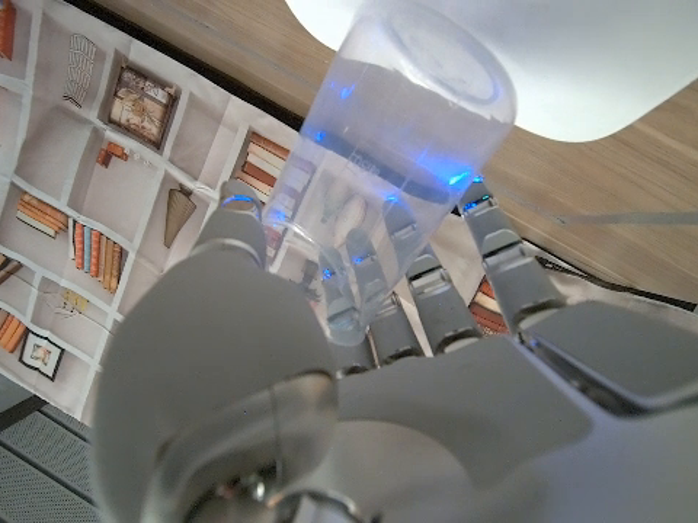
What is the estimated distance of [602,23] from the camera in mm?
130

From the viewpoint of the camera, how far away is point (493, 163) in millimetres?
371

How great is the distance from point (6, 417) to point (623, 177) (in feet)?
6.91

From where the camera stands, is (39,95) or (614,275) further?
(39,95)

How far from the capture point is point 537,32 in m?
0.15

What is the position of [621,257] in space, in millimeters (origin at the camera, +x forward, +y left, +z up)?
(451, -347, 3)

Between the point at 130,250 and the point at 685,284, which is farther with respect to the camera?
the point at 130,250

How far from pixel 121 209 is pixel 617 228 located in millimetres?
878

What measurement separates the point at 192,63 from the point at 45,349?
0.74 metres

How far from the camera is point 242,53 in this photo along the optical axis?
1.531ft

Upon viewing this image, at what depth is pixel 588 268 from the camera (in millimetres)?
602

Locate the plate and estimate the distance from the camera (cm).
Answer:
(608,73), 14.7 cm

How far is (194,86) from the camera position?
0.66 m

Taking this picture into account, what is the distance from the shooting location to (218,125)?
25.90 inches

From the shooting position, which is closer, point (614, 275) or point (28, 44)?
point (614, 275)

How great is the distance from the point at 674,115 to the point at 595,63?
0.239 feet

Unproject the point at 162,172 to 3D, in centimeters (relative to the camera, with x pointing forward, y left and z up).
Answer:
(69.1, 41.9, 18.3)

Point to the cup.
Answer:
(394, 109)

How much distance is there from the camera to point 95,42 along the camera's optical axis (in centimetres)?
66.3
